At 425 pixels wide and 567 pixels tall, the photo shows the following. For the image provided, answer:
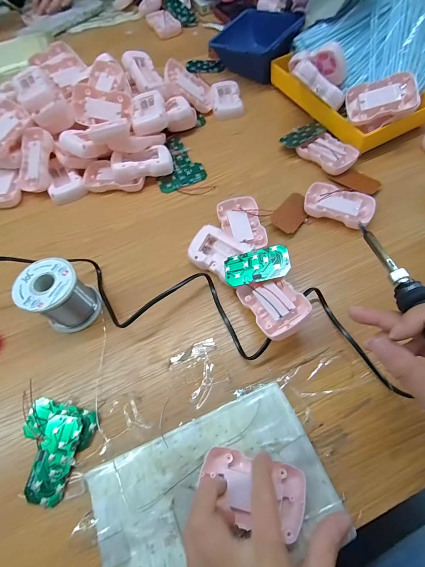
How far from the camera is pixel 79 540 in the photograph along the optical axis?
0.25 meters

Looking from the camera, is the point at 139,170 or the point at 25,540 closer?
the point at 25,540

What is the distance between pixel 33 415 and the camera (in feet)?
1.01

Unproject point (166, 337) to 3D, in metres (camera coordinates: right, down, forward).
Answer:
(-0.051, 0.063, 0.338)

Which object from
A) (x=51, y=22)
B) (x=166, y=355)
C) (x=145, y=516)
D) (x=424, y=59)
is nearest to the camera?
(x=145, y=516)

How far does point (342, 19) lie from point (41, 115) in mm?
472

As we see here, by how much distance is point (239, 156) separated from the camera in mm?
469

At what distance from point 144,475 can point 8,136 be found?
19.65 inches

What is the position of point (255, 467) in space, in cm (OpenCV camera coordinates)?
(3.3, 14.0, 21.3)

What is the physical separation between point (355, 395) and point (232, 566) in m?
0.18

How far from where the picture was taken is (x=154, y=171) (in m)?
0.44

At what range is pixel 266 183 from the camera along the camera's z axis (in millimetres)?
431

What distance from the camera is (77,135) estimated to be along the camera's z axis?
0.45m

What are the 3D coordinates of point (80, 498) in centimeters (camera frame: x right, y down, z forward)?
(-11.8, 19.7, 26.9)

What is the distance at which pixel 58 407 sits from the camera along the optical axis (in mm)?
310

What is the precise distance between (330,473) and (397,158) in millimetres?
442

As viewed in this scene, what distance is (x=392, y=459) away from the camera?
0.821ft

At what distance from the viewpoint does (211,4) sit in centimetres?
69.2

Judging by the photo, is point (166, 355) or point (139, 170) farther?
point (139, 170)

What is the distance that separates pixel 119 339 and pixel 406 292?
0.29 metres

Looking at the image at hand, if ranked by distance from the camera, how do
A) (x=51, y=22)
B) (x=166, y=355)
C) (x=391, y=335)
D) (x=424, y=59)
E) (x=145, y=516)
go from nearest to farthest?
(x=391, y=335) < (x=145, y=516) < (x=166, y=355) < (x=424, y=59) < (x=51, y=22)

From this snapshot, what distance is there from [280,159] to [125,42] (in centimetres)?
51.8

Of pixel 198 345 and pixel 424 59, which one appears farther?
pixel 424 59
